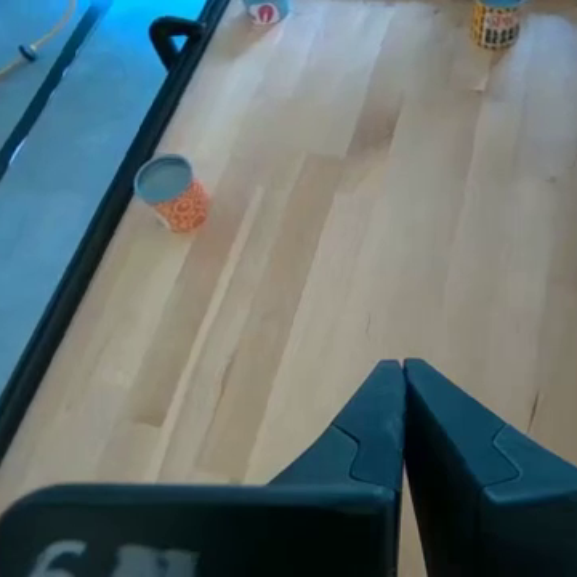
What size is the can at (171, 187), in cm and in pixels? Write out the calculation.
True span ≈ 8.4 cm
Edges: (148, 162), (203, 221)
Span in pixels = sqrt((203 - 148)^2 + (221 - 162)^2) = 81 px
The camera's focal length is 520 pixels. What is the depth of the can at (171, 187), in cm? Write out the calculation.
Distance = focal length * true span / span in pixels = 520 * 8.4 / 81 = 53.9 cm
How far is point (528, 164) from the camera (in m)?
0.568
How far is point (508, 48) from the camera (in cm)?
64.4
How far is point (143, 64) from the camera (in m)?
2.070
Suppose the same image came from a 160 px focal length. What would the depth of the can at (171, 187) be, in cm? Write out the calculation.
Distance = focal length * true span / span in pixels = 160 * 8.4 / 81 = 16.6 cm
